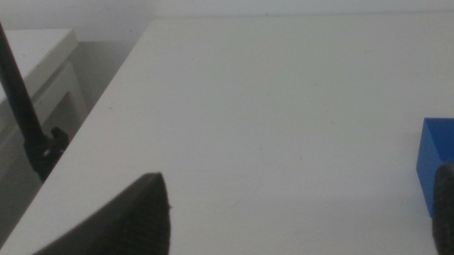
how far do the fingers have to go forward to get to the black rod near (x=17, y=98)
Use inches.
11.6 in
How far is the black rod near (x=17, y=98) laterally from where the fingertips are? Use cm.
left: 26.9 cm
